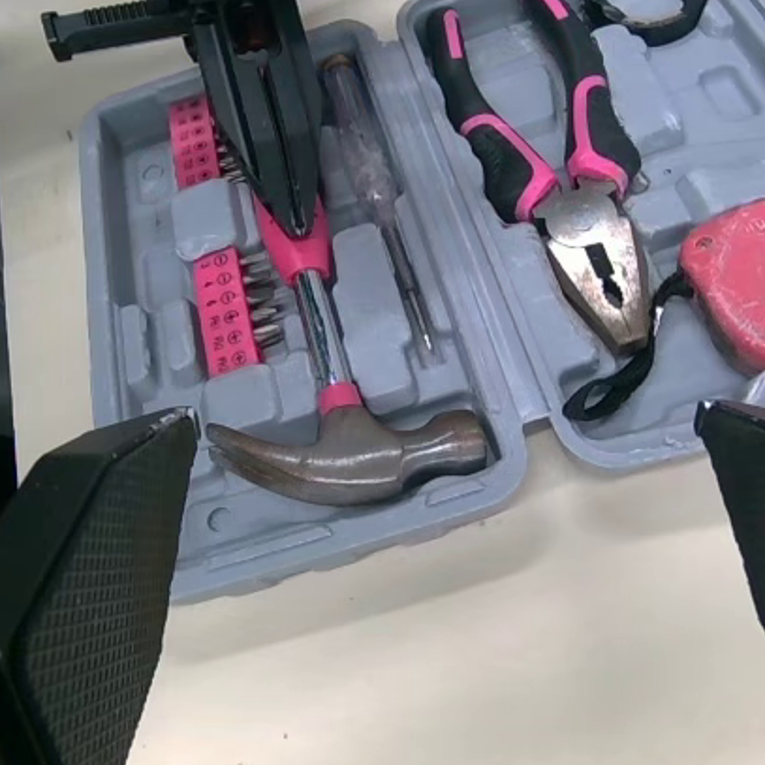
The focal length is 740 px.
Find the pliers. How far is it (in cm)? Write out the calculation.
Pixel: (593, 247)
Opposite edges: (488, 199), (630, 143)
Span in the image = √((630 − 488)² + (199 − 143)²) = 153 px
Physical span ≈ 4.8 cm
Depth = focal length × physical span / span in the image = 740 × 4.8 / 153 = 23.2 cm
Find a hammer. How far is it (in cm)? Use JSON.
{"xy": [363, 463], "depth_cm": 20.5}
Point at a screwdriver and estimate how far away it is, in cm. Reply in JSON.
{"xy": [367, 166], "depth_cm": 25.3}
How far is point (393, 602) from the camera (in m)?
0.197
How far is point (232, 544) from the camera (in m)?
0.205
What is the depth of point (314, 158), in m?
0.231
